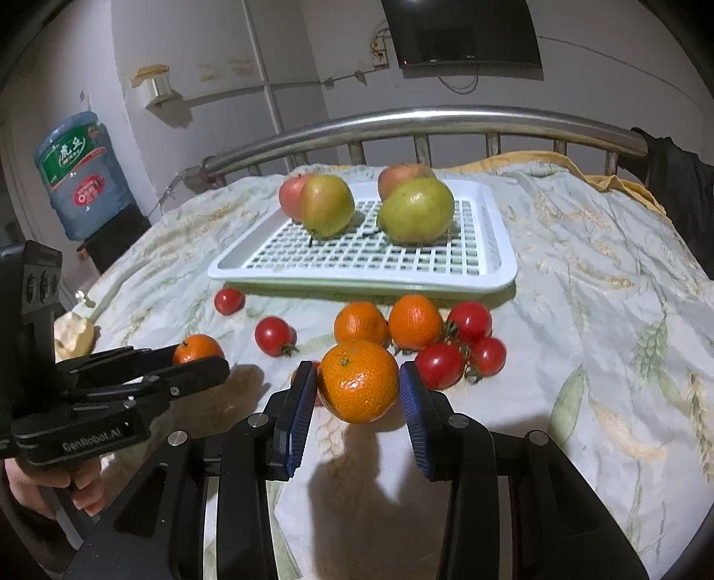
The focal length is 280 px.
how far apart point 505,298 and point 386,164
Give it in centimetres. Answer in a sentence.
The segment joining point 505,298 and point 386,164 has a length of 155.2 centimetres.
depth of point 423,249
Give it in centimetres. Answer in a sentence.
In camera coordinates, point 423,249 has a depth of 27.6 centimetres.
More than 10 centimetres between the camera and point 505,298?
yep
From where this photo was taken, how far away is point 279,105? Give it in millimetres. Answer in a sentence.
Point 279,105 sits 1008 millimetres from the camera.
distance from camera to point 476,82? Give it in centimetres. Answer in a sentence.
Point 476,82 is at a depth of 99.8 centimetres.
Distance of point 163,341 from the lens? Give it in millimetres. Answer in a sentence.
The z-distance from the camera to point 163,341 is 252 millimetres.
